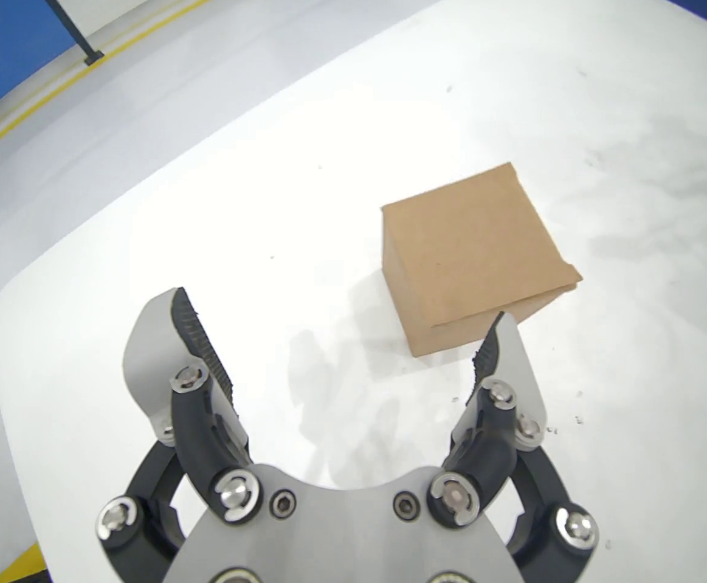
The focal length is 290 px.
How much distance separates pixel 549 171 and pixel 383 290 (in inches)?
7.80

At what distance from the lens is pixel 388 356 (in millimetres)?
220

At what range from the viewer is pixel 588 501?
17.3 cm

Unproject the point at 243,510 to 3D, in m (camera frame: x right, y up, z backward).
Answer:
(-0.022, -0.043, -0.053)

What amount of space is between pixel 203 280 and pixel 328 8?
84.43 inches

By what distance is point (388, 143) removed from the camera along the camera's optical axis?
305mm

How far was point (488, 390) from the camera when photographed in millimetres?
84

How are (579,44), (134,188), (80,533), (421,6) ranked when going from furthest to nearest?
(421,6) > (579,44) > (134,188) > (80,533)

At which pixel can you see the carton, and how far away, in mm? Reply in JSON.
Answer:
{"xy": [473, 258], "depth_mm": 157}

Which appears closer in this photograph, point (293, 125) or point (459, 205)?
point (459, 205)

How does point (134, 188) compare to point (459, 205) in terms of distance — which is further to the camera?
point (134, 188)

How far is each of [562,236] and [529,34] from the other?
0.308m

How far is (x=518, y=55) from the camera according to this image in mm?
346

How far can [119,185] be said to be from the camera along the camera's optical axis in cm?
119.5

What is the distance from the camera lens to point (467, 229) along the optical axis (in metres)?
0.163

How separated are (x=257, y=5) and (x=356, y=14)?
64.7 cm

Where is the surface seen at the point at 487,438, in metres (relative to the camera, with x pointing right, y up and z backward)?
(0.034, -0.037, -0.072)

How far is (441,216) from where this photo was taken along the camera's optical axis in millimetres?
168
